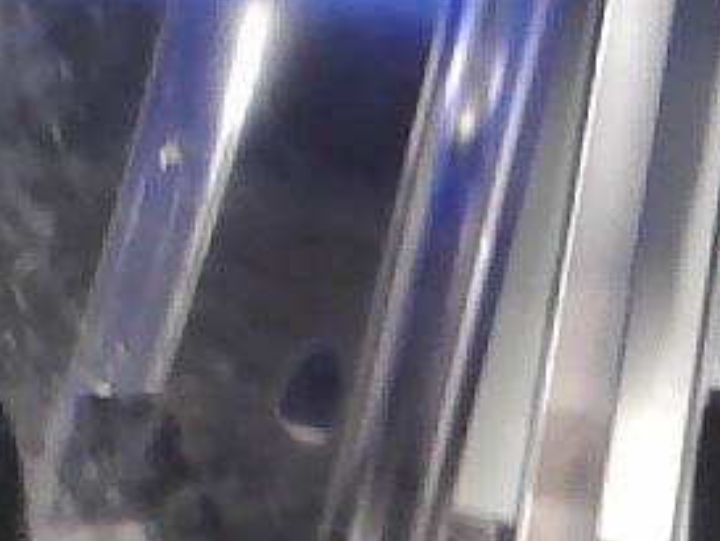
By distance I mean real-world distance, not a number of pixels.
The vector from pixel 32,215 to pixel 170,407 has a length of 4.3 cm.
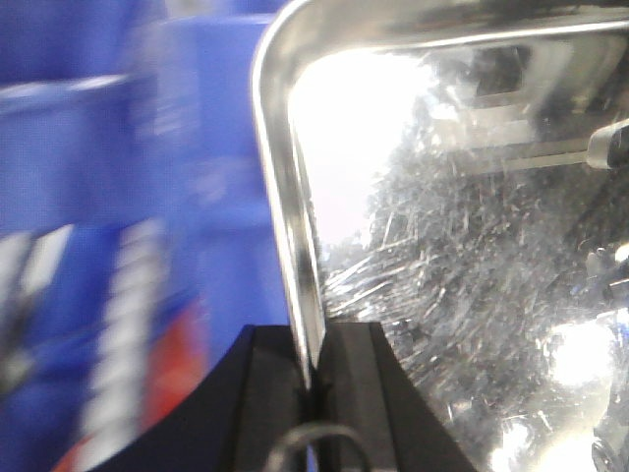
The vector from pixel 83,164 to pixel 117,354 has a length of 20.2 cm.
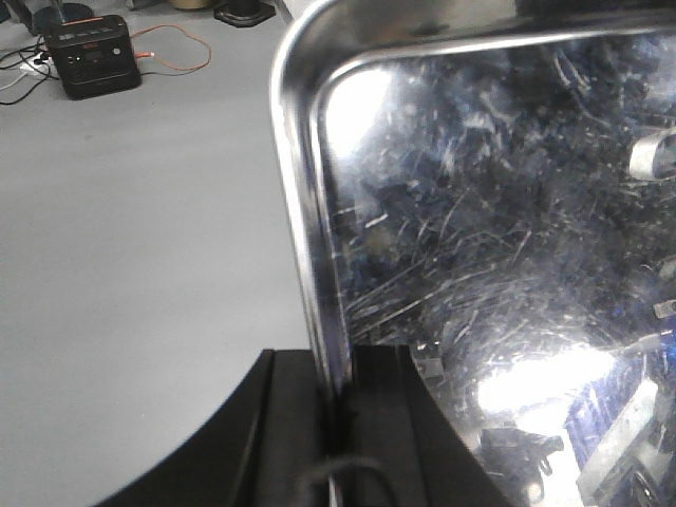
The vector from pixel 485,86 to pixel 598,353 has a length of 9.5 cm.
